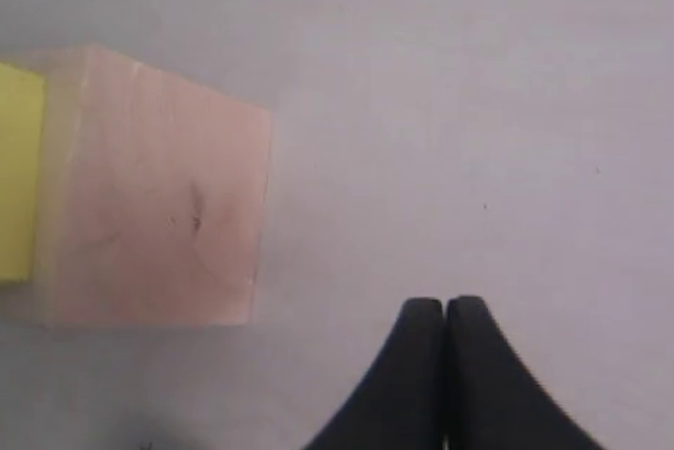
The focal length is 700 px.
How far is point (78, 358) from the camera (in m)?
0.30
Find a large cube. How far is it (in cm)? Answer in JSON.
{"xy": [146, 190], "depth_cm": 22.0}
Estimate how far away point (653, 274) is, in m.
0.19
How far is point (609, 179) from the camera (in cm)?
20.5
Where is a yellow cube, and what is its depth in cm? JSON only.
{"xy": [9, 169], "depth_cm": 19.6}
